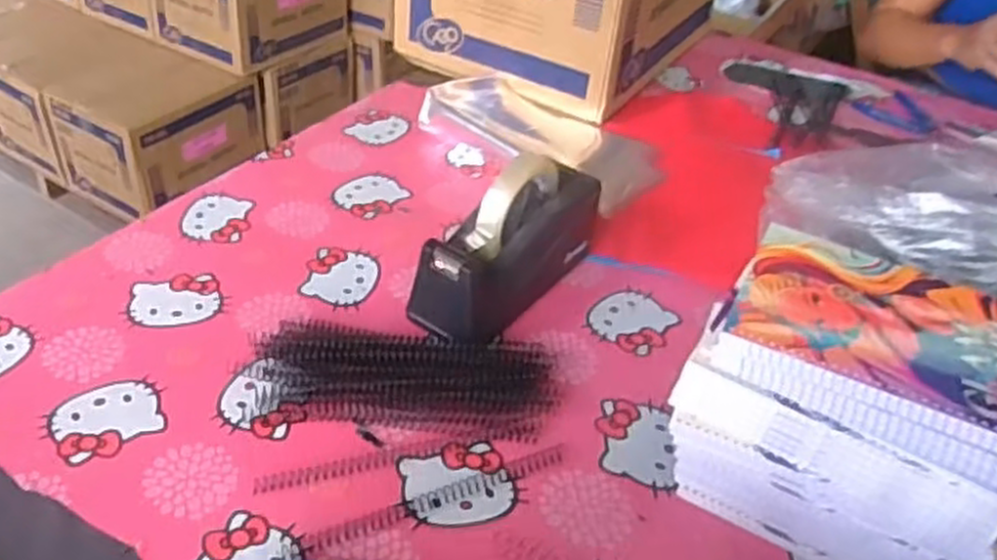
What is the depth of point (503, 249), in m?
0.68
